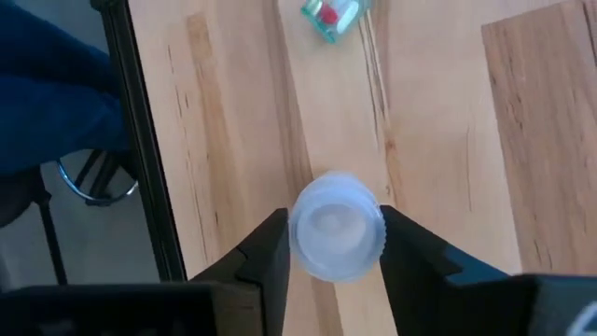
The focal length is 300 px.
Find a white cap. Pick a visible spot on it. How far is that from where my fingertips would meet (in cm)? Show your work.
Where the fingertips would meet: at (333, 219), depth ≈ 10.9 cm
White cap: at (337, 218), depth ≈ 9.5 cm
Ahead = object depth − fingertip depth = 9.5 − 10.9 = -1.4 cm
Right of the fingertips ≈ 0.0 cm
Down from the fingertips ≈ -0.3 cm
Distance = √(ahead² + right² + down²) = √((-1.4)² + 0.0² + (-0.3)²) = 1.4 cm
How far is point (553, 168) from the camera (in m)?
0.126
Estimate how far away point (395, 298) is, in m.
0.084
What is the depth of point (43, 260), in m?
1.422
